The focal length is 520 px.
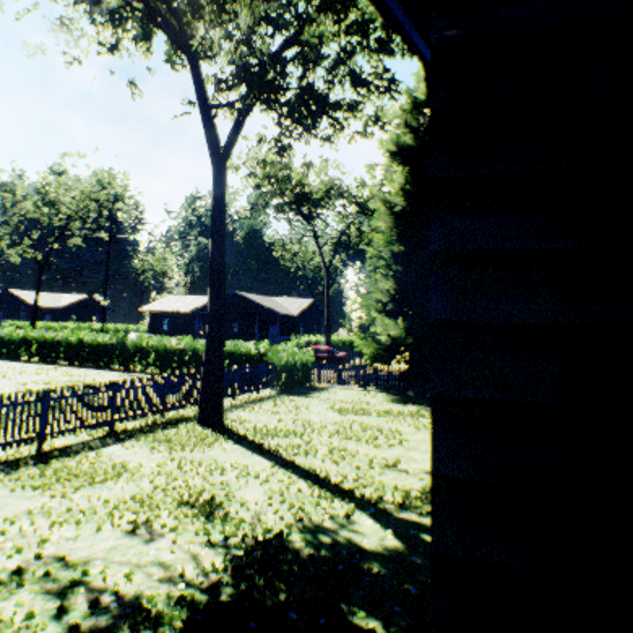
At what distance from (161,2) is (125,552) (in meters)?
18.8

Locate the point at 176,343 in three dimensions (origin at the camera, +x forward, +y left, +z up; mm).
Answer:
(30412, 8382, -1530)

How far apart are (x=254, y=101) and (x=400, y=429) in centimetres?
1155

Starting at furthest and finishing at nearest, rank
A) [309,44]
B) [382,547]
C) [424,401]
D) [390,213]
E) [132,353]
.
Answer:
[132,353] > [390,213] > [424,401] > [309,44] > [382,547]

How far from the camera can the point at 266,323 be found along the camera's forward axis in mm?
61276

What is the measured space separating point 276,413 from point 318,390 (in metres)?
8.01

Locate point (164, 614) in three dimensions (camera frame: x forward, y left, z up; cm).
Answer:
(565, 160, -306)

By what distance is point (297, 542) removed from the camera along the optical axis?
312 inches

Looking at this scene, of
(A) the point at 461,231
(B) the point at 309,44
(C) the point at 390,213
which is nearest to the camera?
(A) the point at 461,231

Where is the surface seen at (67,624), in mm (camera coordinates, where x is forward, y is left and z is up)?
(5403, 2539, -3082)

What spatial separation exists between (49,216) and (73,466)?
5118cm

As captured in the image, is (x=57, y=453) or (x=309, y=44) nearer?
(x=57, y=453)

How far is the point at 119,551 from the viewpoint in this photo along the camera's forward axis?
7127 millimetres

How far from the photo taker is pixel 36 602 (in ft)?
18.7

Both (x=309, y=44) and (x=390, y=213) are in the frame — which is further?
(x=390, y=213)

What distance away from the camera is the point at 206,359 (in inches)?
629

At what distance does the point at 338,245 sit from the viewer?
1828 inches

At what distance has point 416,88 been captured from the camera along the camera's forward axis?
27175mm

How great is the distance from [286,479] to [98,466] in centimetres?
392

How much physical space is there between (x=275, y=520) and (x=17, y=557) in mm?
3680

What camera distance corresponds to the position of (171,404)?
55.7ft

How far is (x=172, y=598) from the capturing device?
19.9 ft

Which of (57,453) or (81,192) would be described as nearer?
(57,453)
